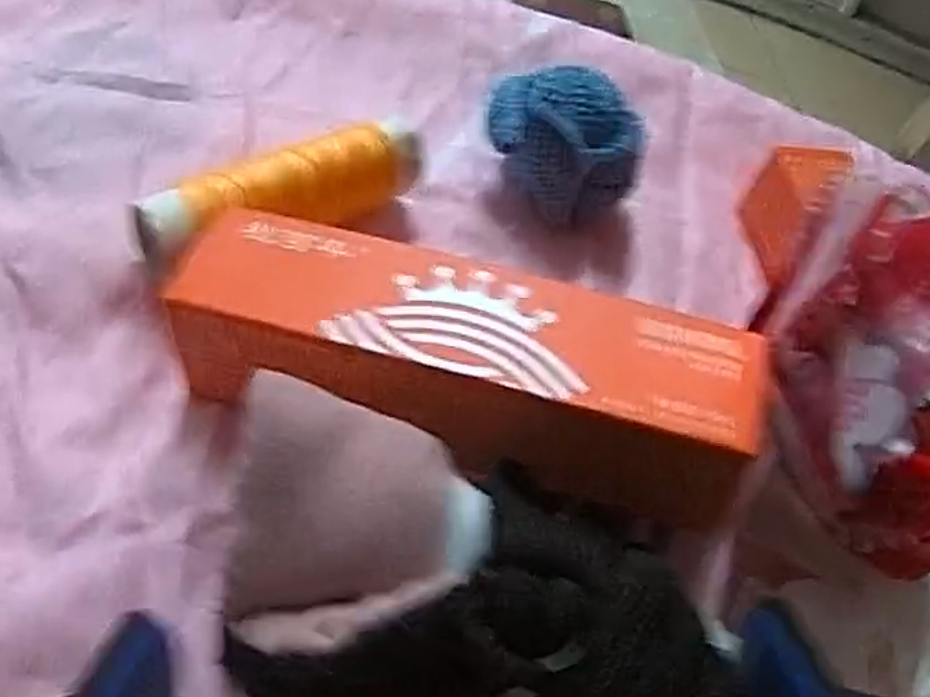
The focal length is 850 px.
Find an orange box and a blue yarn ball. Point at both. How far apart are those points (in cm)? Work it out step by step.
Orange box: at (625, 402), depth ≈ 11.6 cm
Blue yarn ball: at (564, 128), depth ≈ 16.4 cm
Difference across the image ≈ 5.5 cm
Depth difference = 16.4 − 11.6 = 4.8 cm
Distance = √(difference across the image² + depth difference²) = √(5.5² + 4.8²) = 7.3 cm
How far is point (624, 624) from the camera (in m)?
0.104
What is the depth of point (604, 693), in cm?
10.0
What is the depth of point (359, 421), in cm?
10.8
